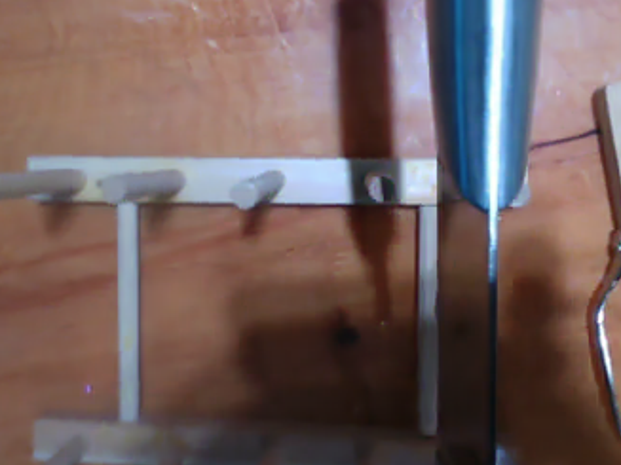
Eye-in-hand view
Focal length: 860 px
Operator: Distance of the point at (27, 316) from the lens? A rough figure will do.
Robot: 39 cm.
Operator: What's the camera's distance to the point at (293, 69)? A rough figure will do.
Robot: 38 cm.
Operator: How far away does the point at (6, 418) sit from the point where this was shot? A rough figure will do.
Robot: 40 cm.
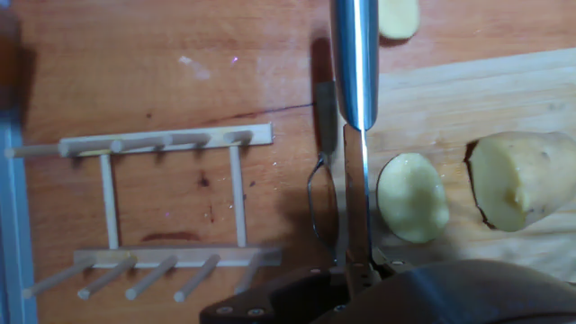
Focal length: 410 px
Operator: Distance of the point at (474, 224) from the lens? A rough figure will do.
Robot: 39 cm.
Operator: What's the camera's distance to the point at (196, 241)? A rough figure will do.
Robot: 42 cm.
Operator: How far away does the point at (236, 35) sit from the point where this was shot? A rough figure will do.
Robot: 41 cm.
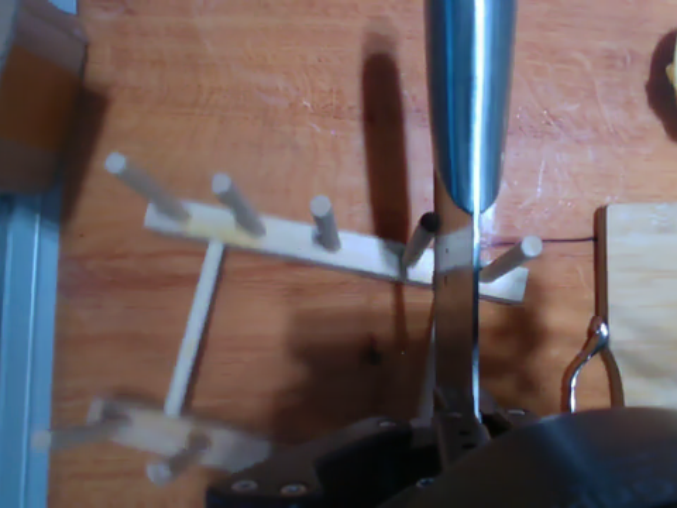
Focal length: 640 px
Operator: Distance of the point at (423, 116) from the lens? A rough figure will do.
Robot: 36 cm.
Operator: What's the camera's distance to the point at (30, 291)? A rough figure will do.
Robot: 39 cm.
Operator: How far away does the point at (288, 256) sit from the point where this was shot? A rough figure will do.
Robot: 37 cm.
